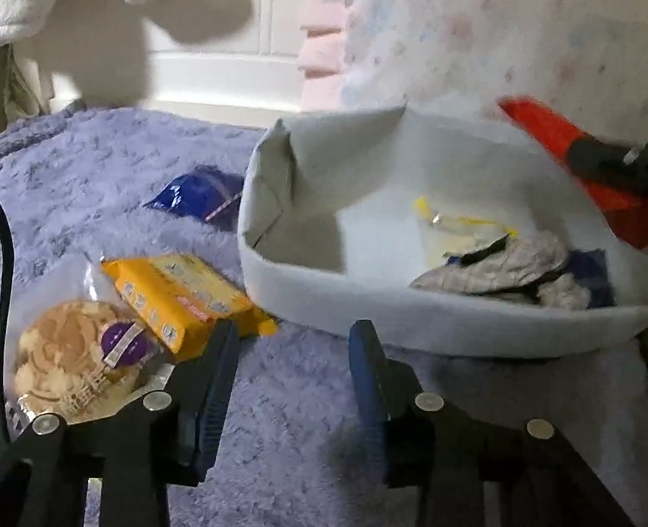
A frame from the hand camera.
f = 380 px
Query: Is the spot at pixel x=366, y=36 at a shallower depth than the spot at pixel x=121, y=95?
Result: yes
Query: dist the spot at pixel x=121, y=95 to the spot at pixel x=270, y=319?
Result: That's roughly 453 millimetres.
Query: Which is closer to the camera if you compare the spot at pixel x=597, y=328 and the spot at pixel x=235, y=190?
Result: Looks like the spot at pixel x=597, y=328.
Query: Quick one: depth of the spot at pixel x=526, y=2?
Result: Roughly 226 millimetres.
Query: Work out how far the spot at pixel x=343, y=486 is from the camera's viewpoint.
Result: It's about 166 millimetres away.
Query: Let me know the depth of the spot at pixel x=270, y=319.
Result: Maybe 236 millimetres.
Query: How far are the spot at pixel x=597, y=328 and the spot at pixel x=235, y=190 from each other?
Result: roughly 285 millimetres
